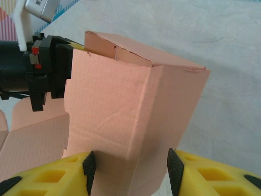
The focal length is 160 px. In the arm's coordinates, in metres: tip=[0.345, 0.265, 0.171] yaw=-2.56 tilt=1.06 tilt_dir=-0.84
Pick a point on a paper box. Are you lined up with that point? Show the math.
Paper box: at (122, 106)
Spot straight below the gripper: (131, 159)
Offset right in the image ≈ 0.002 m
Offset up in the image ≈ 0.020 m
Image right, in the arm's axes = (cos(yaw), sin(yaw)) = (cos(-2.56), sin(-2.56)) = (-0.836, -0.549)
Image up, in the arm's axes = (-sin(yaw), cos(yaw)) = (0.549, -0.836)
Move = offset right × image right + offset up × image up = 0.002 × (-0.836, -0.549) + 0.020 × (0.549, -0.836) = (0.009, -0.018) m
Goal = tip + move = (0.345, 0.265) + (0.009, -0.018) = (0.354, 0.247) m
Length of the move = √(0.009² + (-0.018)²) = 0.02012 m
Lined up (within 0.02 m)? 0.02012 ≥ 0.02, so no
